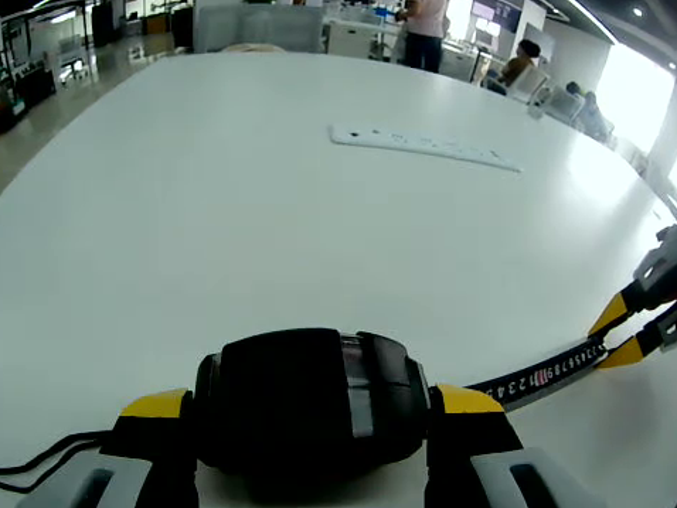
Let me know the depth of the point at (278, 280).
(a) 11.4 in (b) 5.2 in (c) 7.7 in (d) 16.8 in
(c)
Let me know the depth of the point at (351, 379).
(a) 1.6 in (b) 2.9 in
(b)
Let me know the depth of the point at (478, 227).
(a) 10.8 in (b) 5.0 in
(a)
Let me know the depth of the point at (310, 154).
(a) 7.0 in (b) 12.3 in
(b)
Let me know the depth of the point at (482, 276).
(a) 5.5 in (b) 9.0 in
(b)
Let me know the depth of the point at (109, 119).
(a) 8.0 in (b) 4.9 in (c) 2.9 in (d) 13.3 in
(d)
